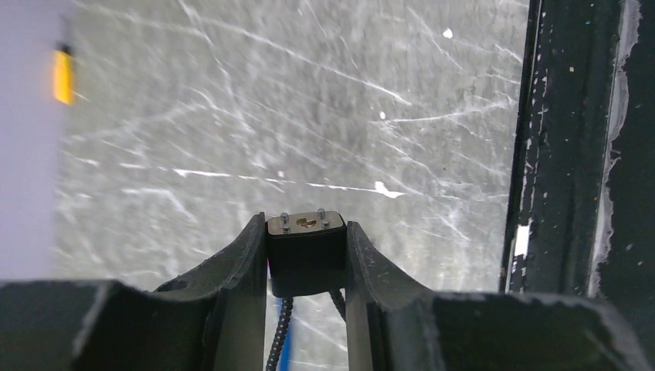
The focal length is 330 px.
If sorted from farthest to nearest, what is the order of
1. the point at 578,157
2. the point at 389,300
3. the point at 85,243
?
the point at 85,243, the point at 578,157, the point at 389,300

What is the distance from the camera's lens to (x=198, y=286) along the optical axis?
7.5 centimetres

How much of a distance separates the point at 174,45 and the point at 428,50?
365 mm

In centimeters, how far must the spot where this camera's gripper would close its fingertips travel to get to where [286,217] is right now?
1.5

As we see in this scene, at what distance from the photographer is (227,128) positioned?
1.477 feet

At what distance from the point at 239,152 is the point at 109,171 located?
25.7 centimetres

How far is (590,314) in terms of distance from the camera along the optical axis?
33mm

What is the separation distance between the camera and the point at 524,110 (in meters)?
0.320

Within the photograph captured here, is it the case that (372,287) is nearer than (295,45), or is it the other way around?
(372,287)

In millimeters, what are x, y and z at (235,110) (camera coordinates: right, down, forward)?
(-121, -104, 446)

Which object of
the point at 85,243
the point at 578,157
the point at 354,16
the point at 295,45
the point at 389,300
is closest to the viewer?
the point at 389,300

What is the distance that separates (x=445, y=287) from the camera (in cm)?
34.5

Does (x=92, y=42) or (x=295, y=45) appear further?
(x=92, y=42)

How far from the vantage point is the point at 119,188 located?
52.7 centimetres

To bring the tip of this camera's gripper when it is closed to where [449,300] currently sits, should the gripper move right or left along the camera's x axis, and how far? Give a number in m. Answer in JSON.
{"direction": "right", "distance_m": 0.020}

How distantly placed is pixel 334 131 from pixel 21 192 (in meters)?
0.540

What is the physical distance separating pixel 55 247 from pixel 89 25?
1.280 feet

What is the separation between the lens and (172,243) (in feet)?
1.584

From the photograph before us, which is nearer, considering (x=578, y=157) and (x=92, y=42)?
(x=578, y=157)

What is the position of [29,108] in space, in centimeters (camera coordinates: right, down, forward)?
(-48.9, -13.0, 54.3)

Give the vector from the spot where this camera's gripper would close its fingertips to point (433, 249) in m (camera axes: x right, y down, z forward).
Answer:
(0.118, 0.047, 0.200)

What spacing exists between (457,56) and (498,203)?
6.14 inches

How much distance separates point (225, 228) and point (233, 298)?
15.30 inches

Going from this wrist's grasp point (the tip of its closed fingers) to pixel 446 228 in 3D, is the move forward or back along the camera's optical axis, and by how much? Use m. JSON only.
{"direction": "forward", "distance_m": 0.196}

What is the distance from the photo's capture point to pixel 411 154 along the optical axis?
36.0 cm

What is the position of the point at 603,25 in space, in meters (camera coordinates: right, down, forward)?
(0.249, -0.146, 0.297)

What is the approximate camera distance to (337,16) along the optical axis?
39.4 cm
